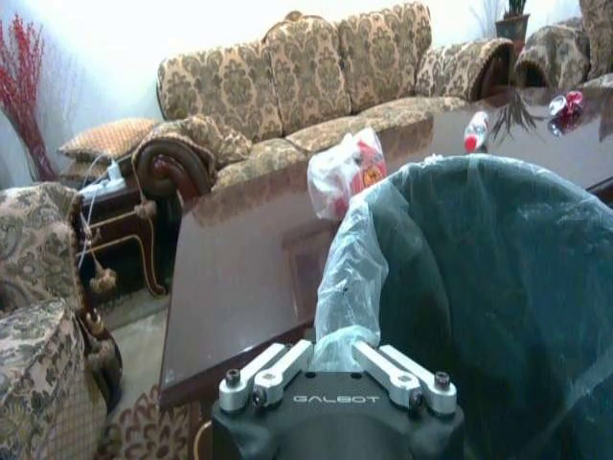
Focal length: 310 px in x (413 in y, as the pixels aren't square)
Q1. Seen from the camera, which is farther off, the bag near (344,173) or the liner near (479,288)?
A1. Between the bag near (344,173) and the liner near (479,288), the greater distance from the camera belongs to the bag.

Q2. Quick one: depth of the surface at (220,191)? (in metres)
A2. Seen from the camera, the surface at (220,191) lies at a depth of 1.27 m.

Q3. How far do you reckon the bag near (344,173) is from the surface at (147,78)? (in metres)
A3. The estimated distance from the surface at (147,78) to the bag near (344,173) is 2.13 m.

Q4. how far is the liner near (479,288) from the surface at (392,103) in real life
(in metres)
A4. The distance of the surface at (392,103) from the liner near (479,288) is about 2.22 m.

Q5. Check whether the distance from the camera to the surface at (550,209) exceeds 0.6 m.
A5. no

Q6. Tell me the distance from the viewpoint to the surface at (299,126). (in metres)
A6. From where the picture was taken, the surface at (299,126) is about 2.31 m away.

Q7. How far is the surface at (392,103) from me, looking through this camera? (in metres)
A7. Looking through the camera, the surface at (392,103) is about 2.32 m away.

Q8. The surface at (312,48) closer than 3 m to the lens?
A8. yes

